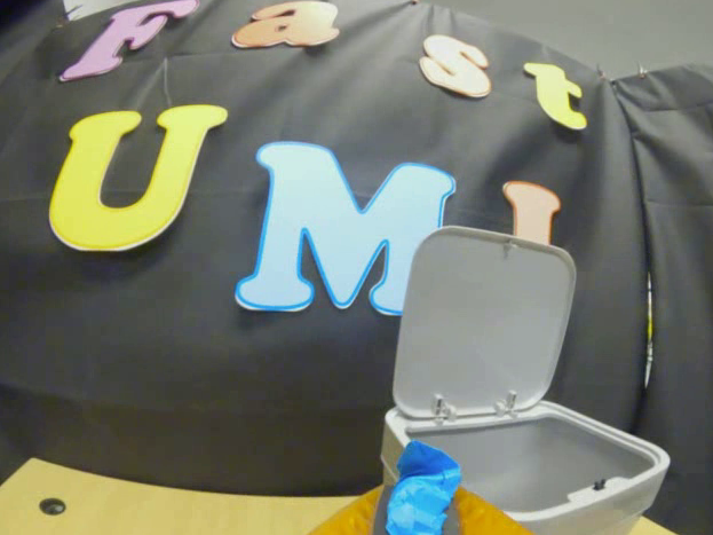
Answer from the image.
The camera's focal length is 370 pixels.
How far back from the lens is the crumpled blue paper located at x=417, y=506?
around 0.096 metres
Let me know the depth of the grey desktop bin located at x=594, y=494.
around 0.159 metres
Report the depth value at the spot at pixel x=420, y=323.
around 0.333 metres
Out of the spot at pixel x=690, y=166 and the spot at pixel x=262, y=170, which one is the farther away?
the spot at pixel x=690, y=166
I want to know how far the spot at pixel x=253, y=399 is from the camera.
around 0.586 metres
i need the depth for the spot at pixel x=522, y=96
around 0.895 metres
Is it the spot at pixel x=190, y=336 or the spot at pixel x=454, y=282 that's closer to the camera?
the spot at pixel x=454, y=282
